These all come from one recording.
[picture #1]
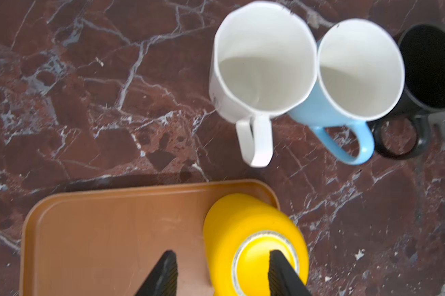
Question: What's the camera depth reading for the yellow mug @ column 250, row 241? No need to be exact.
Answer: 170 mm

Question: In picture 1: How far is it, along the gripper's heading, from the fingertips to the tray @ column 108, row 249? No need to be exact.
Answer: 107 mm

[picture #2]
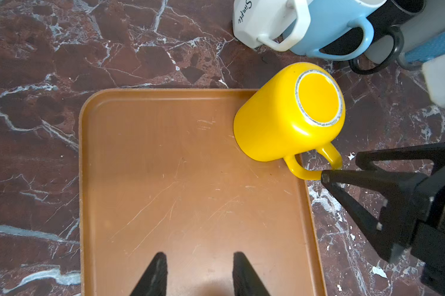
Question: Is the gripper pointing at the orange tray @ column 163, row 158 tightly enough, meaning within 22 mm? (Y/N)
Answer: N

